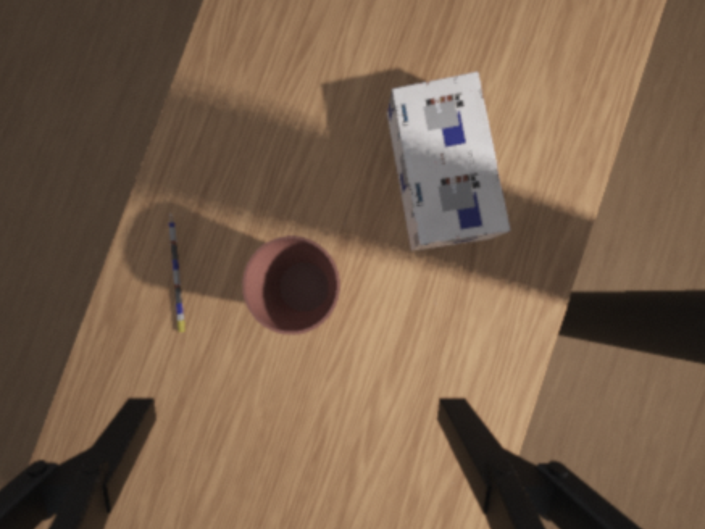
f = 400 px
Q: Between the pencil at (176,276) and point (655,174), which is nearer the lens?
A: The pencil at (176,276), by the look of it.
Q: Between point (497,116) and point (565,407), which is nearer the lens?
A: Point (497,116), by the look of it.
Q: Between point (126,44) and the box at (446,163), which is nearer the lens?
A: The box at (446,163), by the look of it.
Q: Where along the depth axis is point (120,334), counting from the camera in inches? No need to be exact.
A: The depth is 18 in.
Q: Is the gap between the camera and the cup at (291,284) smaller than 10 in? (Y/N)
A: N
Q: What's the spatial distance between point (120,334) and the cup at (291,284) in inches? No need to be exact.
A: Around 9 in.
